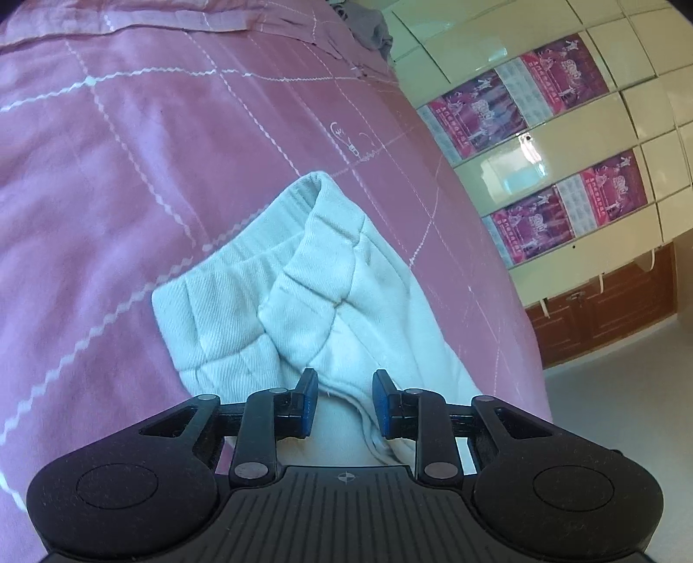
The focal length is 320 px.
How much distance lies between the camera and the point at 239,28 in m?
0.30

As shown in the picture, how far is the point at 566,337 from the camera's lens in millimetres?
2681

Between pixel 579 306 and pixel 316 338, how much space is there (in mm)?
3188

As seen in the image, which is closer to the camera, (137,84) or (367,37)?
(137,84)

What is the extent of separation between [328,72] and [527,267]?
1980 millimetres

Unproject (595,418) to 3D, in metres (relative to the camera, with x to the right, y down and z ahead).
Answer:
(2.333, 1.111, 2.201)

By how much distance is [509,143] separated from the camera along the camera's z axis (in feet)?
5.13

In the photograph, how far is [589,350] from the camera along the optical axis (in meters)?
2.67

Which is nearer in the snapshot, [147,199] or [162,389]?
[162,389]

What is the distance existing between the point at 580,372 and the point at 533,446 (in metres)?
3.64

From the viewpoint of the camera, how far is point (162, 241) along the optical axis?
0.15 metres

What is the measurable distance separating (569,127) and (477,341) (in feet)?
5.74

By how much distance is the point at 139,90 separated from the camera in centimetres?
16.4

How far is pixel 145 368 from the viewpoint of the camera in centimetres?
12.3

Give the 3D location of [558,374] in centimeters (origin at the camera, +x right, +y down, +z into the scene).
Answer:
(228.6, 81.2, 288.1)

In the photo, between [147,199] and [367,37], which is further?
[367,37]

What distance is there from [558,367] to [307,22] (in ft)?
11.90

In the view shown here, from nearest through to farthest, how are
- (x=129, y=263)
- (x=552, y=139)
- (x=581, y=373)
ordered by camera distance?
(x=129, y=263)
(x=552, y=139)
(x=581, y=373)

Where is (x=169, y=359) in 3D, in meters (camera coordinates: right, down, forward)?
(-0.082, 0.029, 0.135)

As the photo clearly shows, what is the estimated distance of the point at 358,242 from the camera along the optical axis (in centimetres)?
19.7

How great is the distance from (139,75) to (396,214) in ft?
1.17

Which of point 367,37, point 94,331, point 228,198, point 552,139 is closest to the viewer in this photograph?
point 94,331

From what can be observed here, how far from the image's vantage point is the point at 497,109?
1.47 m
